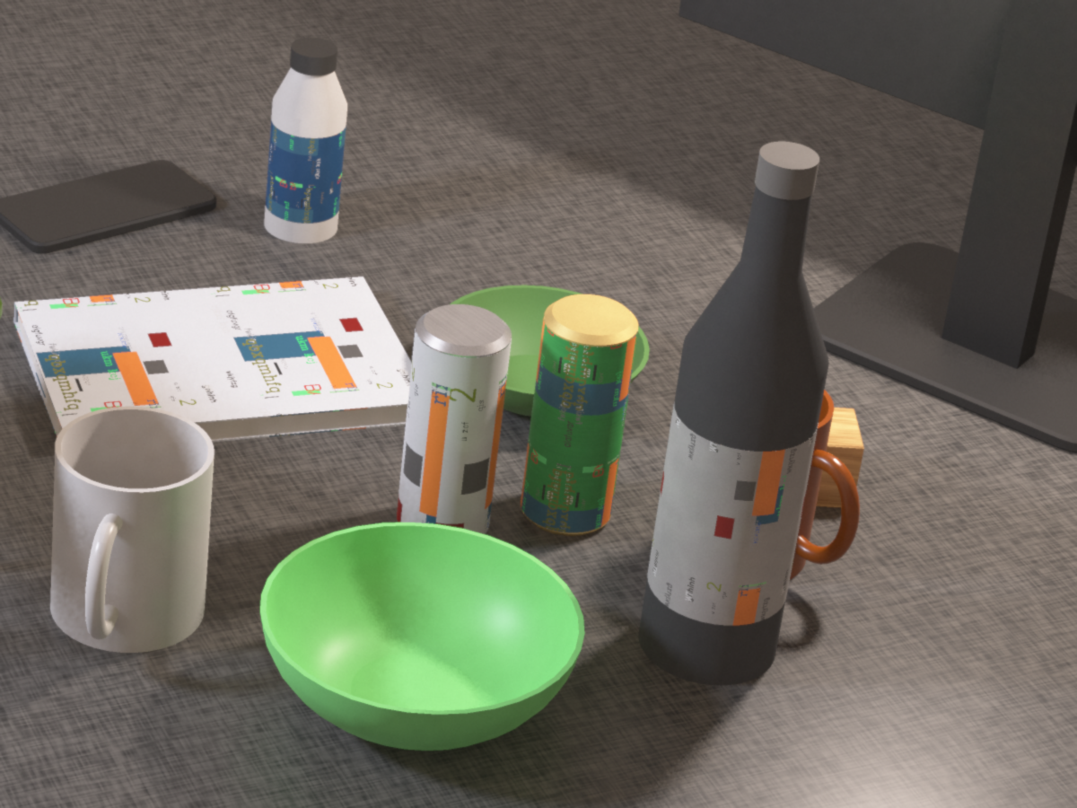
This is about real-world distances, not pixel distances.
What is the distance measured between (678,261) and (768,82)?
0.306 metres

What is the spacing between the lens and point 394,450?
1804mm

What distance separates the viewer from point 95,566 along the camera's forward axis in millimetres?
1541

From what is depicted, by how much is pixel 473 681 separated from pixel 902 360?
45.7cm

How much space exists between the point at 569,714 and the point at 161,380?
14.40 inches

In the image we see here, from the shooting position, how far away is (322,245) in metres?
2.007

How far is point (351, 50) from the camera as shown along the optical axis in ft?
7.432

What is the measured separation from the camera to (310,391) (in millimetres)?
1821

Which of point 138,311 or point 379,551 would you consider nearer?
point 379,551

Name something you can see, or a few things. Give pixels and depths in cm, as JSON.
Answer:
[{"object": "book", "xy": [223, 357], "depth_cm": 184.4}, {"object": "can", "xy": [578, 414], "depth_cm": 169.9}]

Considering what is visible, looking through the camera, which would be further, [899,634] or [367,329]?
[367,329]

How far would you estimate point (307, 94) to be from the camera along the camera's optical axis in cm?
195.7

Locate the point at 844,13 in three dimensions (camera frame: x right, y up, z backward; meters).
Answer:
(0.195, 0.250, -1.948)

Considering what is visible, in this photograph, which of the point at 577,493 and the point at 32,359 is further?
the point at 32,359

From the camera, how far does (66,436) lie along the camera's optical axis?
1.598 meters

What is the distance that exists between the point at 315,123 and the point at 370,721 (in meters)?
0.566

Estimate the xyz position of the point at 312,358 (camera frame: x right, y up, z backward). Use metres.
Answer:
(-0.137, 0.028, -1.854)

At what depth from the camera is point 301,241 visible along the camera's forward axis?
2006 millimetres
